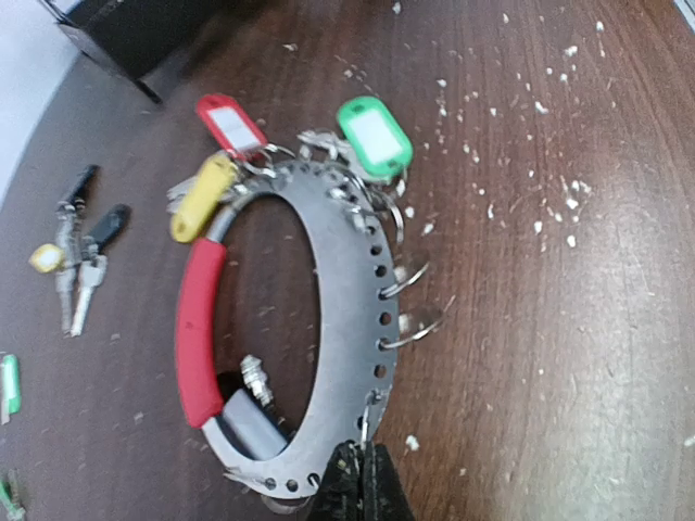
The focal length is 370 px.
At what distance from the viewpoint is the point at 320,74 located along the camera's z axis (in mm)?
175

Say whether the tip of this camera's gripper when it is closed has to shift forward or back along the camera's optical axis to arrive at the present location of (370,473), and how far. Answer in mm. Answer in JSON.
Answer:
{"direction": "back", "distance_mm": 18}

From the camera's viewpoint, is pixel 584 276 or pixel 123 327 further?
pixel 123 327

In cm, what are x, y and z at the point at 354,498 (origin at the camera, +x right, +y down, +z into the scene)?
(-0.1, 4.8, 6.7)

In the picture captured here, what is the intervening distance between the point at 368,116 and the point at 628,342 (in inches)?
5.29

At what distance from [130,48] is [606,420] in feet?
0.93

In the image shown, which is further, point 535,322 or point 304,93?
point 304,93

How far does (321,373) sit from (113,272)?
0.15 metres

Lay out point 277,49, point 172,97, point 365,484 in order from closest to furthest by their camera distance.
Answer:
point 365,484, point 277,49, point 172,97

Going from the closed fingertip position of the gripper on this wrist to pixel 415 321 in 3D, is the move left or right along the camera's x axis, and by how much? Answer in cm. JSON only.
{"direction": "right", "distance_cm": 1.9}

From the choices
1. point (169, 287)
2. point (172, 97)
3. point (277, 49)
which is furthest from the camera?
point (172, 97)

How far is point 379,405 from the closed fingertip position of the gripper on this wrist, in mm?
26

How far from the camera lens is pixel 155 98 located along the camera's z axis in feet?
0.65

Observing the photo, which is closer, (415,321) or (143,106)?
(415,321)

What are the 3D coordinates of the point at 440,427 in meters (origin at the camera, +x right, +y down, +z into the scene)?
(0.027, 0.051, 0.110)

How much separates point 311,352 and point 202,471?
74 mm

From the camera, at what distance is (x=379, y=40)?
0.563 feet

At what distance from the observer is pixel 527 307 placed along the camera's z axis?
113 millimetres

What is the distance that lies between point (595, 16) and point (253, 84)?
202 mm

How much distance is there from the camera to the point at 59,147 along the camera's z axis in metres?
0.28

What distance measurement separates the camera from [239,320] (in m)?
0.14

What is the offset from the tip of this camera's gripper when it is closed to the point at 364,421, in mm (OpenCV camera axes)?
(1, -2, 22)

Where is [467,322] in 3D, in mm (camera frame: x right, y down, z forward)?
(36, 17, 118)

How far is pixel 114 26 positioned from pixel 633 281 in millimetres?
271

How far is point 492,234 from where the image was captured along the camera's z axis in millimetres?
124

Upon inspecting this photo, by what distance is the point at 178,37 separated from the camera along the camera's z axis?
0.567ft

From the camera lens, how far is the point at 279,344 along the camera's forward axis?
136mm
